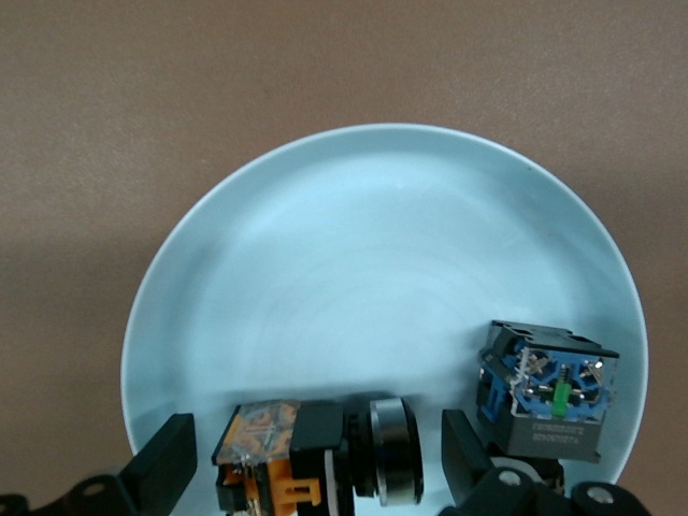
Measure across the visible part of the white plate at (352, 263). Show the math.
Physical span ≈ 17.6 cm
Edge pixels: (129, 320), (643, 320)
Span in the image = 643 − 129 = 514 px
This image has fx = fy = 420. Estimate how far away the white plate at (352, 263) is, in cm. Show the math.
Distance from the camera = focal length × physical span / span in the image = 420 × 17.6 / 514 = 14.4 cm
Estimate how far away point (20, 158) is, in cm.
14.7
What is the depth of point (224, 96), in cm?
14.6
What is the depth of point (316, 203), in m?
0.151
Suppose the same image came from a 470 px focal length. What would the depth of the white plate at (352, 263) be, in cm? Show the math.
Distance from the camera = focal length × physical span / span in the image = 470 × 17.6 / 514 = 16.1 cm
